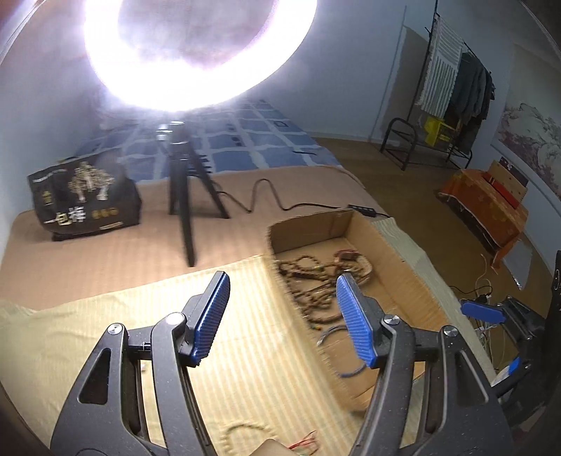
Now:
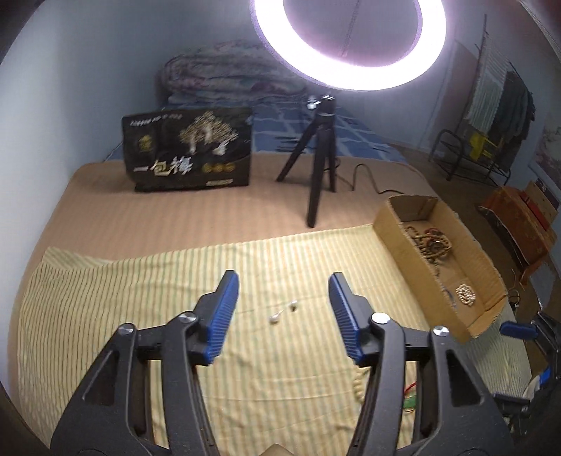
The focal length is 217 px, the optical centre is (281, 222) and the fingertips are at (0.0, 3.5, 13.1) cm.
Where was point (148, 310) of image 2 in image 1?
[60, 354]
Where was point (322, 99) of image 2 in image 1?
[171, 126]
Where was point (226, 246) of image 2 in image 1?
[108, 295]
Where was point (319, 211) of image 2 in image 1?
[200, 247]
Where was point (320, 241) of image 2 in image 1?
[194, 284]
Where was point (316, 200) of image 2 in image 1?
[190, 237]
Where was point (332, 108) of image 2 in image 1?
[185, 133]
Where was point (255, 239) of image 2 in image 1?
[132, 286]
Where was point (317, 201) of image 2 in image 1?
[191, 238]
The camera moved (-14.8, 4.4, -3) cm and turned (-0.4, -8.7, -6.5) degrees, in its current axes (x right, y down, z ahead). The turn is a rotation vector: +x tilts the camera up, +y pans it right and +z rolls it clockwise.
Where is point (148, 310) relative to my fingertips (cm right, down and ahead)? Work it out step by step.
Same point in image 1: (60, 354)
Lens distortion: too large to triangulate
Depth ≈ 20.6 cm
Right of the camera ≈ -15.8 cm
Down from the camera ≈ 10.5 cm
Offset = (right, down, depth) − fingertips = (-15.8, 10.5, 20.6) − (0.0, 3.5, 13.1) = (-15.8, 7.0, 7.5) cm
Would the fingertips close on that exact spot? no
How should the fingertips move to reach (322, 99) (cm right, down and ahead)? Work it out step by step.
Same point in image 1: (171, 126)
Lens distortion: too large to triangulate
Depth ≈ 27.5 cm
Right of the camera ≈ 5.9 cm
Down from the camera ≈ -17.9 cm
Offset = (right, down, depth) − fingertips = (5.9, -17.9, 27.5) − (0.0, 3.5, 13.1) = (5.9, -21.4, 14.4) cm
Would the fingertips close on that exact spot? no
